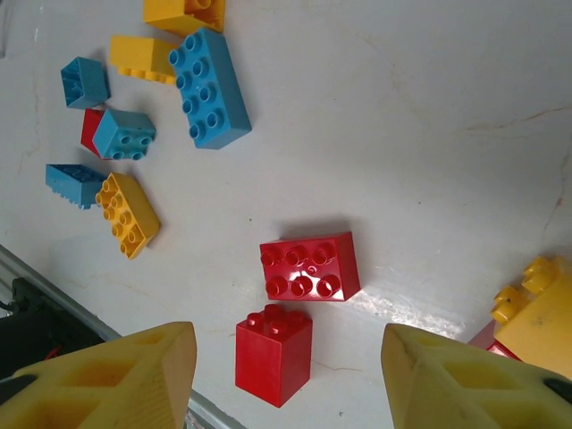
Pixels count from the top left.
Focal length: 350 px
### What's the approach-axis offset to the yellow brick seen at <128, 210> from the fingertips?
The yellow brick seen at <128, 210> is 17.0 centimetres ahead.

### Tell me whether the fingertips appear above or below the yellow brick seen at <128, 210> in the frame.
In the frame, the fingertips are below the yellow brick seen at <128, 210>.

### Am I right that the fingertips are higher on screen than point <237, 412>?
Yes.

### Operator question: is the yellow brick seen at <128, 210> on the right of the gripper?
no

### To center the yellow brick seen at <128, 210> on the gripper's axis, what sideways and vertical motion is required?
The in-plane displacement from the gripper axis to the yellow brick seen at <128, 210> amounts to 12.2 centimetres left and 4.5 centimetres down.

